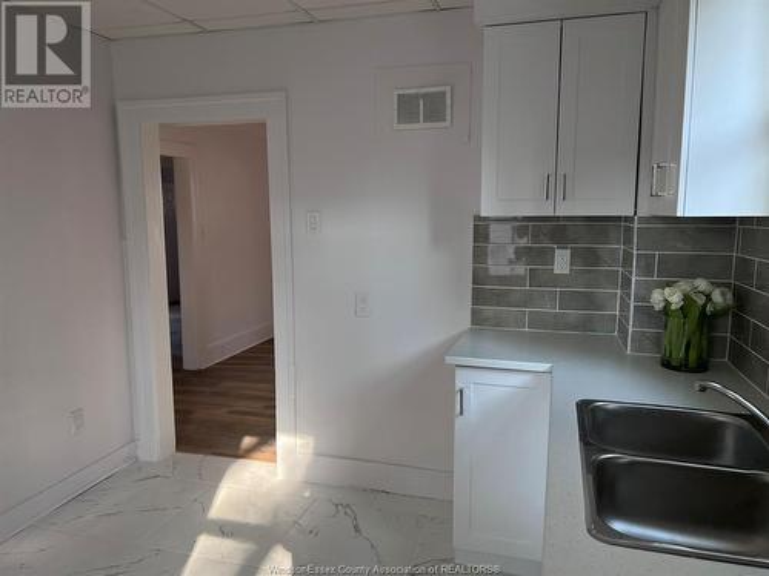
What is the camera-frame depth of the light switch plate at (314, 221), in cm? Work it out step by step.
Edge pixels: (314, 210), (314, 233)
True span across the line of sight ~ 11.8 cm
Span in the image = 233 - 210 = 23 px
Focal length ~ 550 px
Distance = focal length * true span / span in the image = 550 * 11.8 / 23 = 282.2 cm
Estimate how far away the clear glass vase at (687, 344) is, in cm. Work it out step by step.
Edge pixels: (683, 307), (683, 371)
True span across the line of sight ~ 23.5 cm
Span in the image = 371 - 307 = 64 px
Distance = focal length * true span / span in the image = 550 * 23.5 / 64 = 202.0 cm
